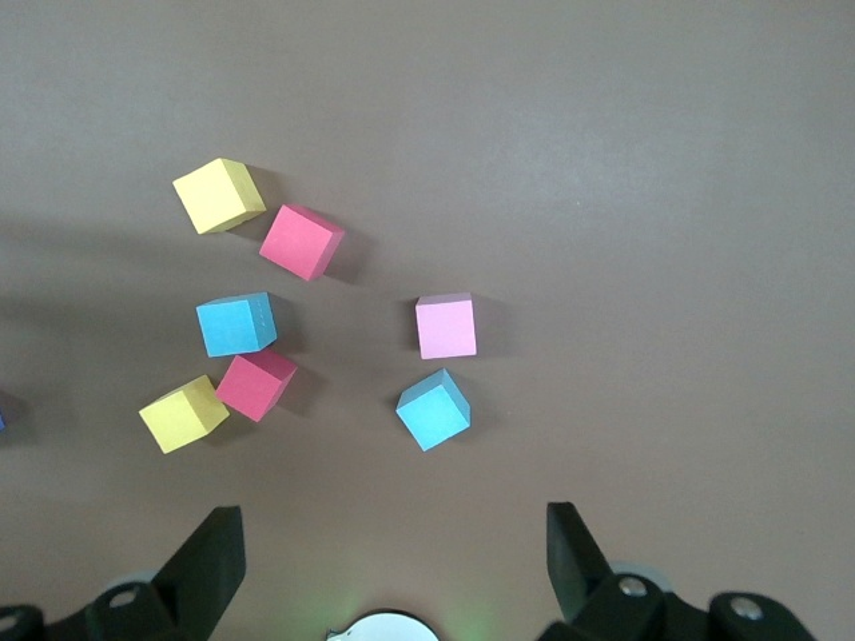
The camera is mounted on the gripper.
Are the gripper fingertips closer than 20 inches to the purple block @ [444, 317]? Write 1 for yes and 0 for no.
1
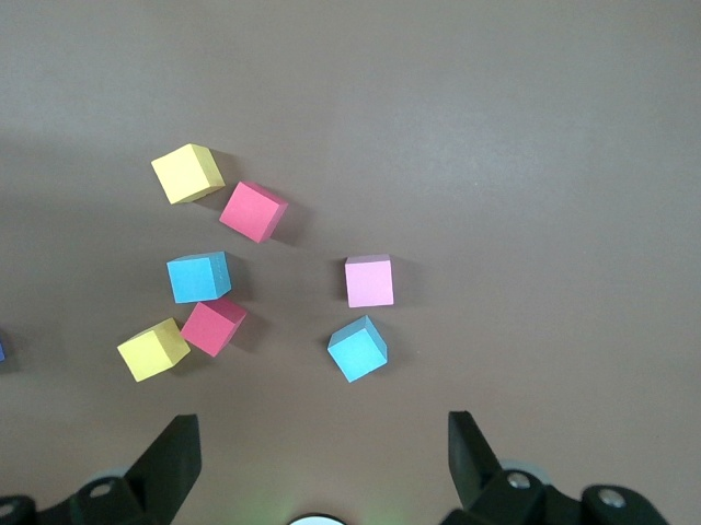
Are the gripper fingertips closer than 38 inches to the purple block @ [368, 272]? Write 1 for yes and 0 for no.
1
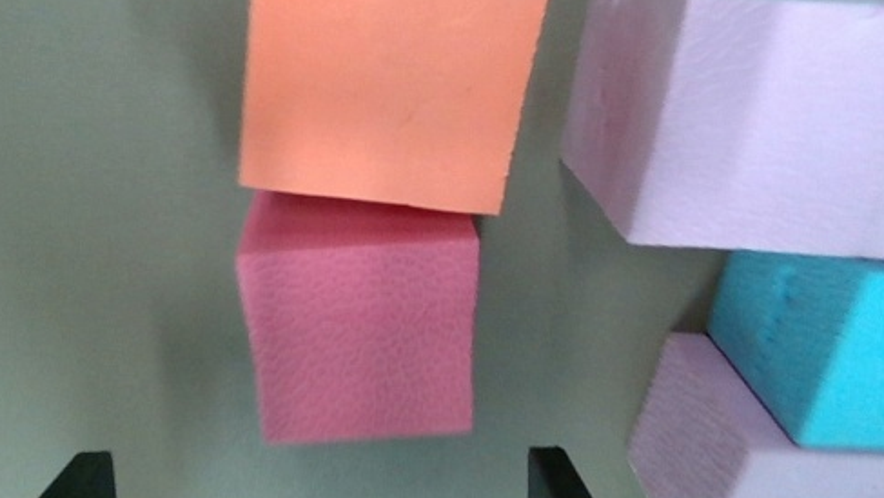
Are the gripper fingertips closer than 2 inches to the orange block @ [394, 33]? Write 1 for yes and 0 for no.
0
